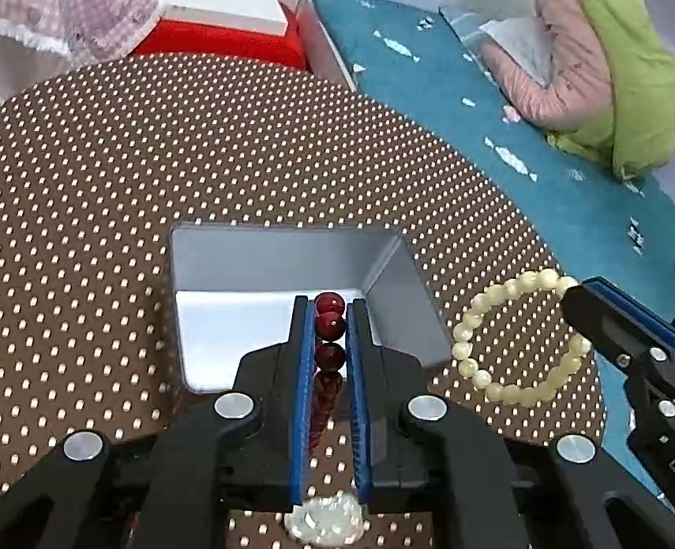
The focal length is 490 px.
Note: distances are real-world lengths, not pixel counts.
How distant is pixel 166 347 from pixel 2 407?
0.345 ft

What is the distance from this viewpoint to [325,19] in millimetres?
1330

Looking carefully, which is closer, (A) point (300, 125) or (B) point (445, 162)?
(A) point (300, 125)

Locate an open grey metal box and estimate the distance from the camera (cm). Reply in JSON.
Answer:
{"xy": [272, 263], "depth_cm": 29.1}

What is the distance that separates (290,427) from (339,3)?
1.586m

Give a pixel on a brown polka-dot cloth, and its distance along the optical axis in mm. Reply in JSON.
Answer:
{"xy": [51, 251], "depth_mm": 274}

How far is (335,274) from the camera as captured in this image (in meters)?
0.320

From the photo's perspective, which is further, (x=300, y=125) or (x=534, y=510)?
(x=300, y=125)

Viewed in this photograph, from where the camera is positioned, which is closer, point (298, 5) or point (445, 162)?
point (445, 162)

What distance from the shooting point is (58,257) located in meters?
0.274

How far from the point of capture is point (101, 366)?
247 mm

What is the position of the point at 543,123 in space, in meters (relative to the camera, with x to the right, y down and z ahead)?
(0.612, -0.424, 1.286)

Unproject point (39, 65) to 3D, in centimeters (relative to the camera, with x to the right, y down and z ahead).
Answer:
(-59.4, -38.8, 75.8)

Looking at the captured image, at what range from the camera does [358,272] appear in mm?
325

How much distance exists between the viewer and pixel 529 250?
0.455 meters

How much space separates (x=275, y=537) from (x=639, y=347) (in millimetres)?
194

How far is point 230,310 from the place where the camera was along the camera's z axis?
0.300 m

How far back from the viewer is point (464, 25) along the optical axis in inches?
62.26

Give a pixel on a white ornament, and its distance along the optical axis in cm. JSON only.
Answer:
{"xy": [325, 521], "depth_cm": 23.2}

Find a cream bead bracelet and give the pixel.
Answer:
[465,326]

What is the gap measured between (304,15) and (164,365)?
4.973 ft
